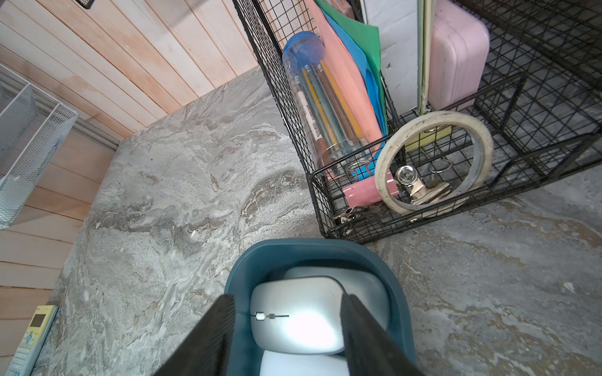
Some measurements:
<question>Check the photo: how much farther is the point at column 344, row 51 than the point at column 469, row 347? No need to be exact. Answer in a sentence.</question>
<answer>It's 5 cm farther away.</answer>
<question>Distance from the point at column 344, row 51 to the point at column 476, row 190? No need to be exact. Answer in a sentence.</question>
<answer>That's roughly 17 cm.</answer>
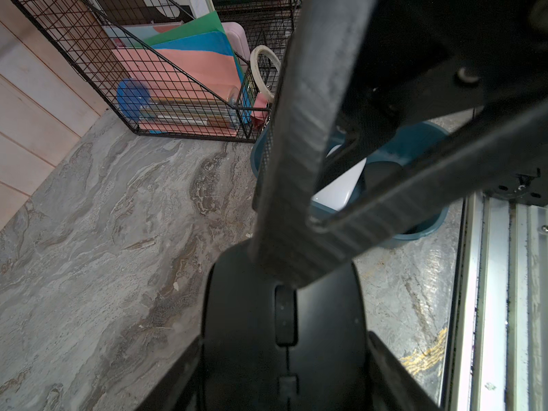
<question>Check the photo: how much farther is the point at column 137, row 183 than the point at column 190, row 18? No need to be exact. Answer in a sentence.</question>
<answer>It's 7 cm farther away.</answer>
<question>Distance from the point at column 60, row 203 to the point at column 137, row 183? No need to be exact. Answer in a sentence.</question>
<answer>That's roughly 14 cm.</answer>
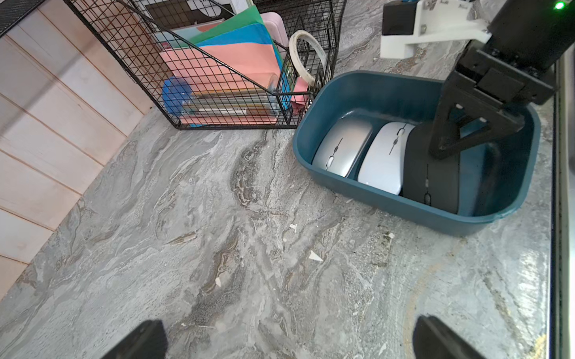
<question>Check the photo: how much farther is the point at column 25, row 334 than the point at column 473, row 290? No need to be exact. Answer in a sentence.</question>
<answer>It's 13 cm farther away.</answer>
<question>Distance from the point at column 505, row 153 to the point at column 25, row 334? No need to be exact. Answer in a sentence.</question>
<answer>That's roughly 69 cm.</answer>
